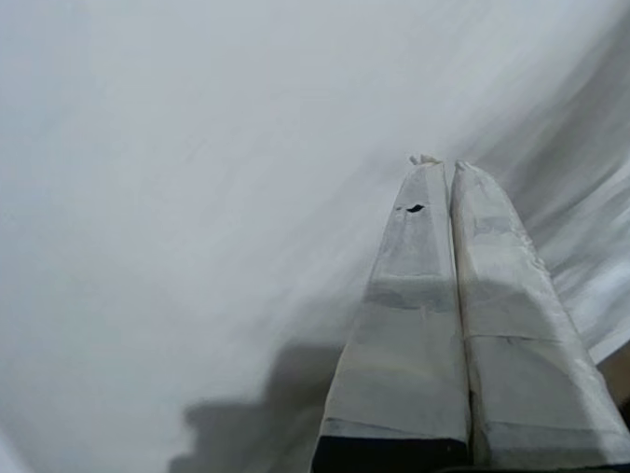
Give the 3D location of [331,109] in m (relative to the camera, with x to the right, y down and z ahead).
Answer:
(0.005, -0.034, 0.164)

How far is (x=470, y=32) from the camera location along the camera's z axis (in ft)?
0.515

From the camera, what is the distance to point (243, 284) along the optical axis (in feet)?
0.563

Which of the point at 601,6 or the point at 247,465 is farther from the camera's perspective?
the point at 247,465

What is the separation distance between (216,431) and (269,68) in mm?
103

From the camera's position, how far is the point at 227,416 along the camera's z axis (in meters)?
0.181

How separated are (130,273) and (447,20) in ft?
0.361

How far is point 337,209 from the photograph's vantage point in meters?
0.168

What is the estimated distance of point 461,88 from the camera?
6.27 inches

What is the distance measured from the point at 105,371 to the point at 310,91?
0.315ft

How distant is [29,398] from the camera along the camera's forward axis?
0.190 metres

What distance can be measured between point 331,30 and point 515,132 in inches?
2.35

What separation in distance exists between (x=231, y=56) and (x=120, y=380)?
0.094 metres

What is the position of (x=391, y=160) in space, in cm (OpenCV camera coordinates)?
(2.2, -2.1, 16.6)

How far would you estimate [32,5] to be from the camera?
0.611 ft

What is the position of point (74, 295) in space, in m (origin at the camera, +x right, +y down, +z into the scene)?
(-0.066, 0.016, 0.180)

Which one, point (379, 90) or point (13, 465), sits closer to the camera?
point (379, 90)

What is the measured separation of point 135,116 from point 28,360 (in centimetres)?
7.7

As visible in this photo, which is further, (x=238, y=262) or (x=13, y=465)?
(x=13, y=465)

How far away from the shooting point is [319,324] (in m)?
0.177

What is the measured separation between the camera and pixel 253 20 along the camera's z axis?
6.59 inches
